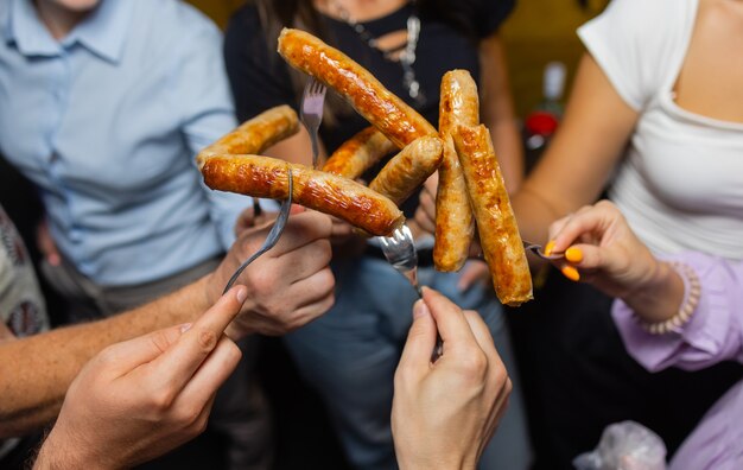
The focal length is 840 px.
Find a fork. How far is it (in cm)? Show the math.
Position in the image: (407, 267)
Opposite edges: (393, 232), (440, 356)
Size in the image = sqrt((440 - 393)**2 + (356 - 232)**2) = 133 px
Physical size ~ 10.2 cm
Depth = focal length * physical size / size in the image = 840 * 10.2 / 133 = 64.4 cm
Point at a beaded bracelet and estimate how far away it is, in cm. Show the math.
Position in the image: (684, 307)
Opposite edges: (661, 334), (694, 272)
Size in the image = sqrt((694 - 661)**2 + (334 - 272)**2) = 70 px
Physical size ~ 5.9 cm
Depth = focal length * physical size / size in the image = 840 * 5.9 / 70 = 70.8 cm
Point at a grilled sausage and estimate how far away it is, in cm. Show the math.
Position in the image: (305, 190)
Opposite edges: (205, 162), (402, 216)
Size in the image = sqrt((402 - 205)**2 + (216 - 162)**2) = 204 px
Physical size ~ 14.3 cm
Depth = focal length * physical size / size in the image = 840 * 14.3 / 204 = 58.9 cm
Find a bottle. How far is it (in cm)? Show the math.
Position in the image: (545, 110)
Opposite edges: (529, 162), (560, 62)
Size in the image = sqrt((560 - 529)**2 + (162 - 62)**2) = 105 px
Physical size ~ 15.9 cm
Depth = focal length * physical size / size in the image = 840 * 15.9 / 105 = 127.2 cm
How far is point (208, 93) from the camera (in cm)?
84.7
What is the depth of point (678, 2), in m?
0.735
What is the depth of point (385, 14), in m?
0.868
